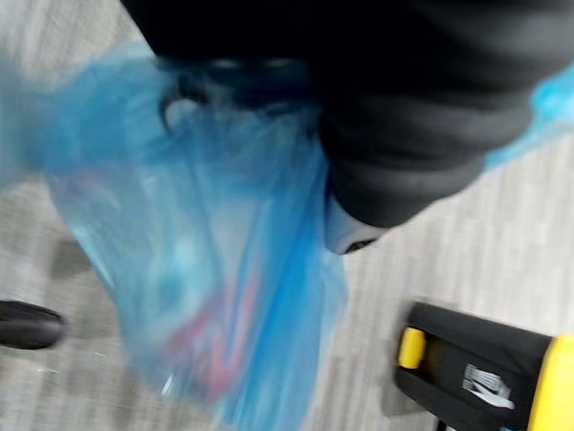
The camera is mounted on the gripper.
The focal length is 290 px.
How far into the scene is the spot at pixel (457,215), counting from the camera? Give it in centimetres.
Approximately 114 cm.
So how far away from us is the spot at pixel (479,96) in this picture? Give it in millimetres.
Close to 96 mm.
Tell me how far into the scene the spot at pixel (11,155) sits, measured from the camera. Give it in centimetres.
Estimated at 24 cm.
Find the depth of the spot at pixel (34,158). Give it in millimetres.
247 mm, roughly.
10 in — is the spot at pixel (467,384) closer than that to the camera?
no
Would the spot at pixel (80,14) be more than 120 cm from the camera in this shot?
no
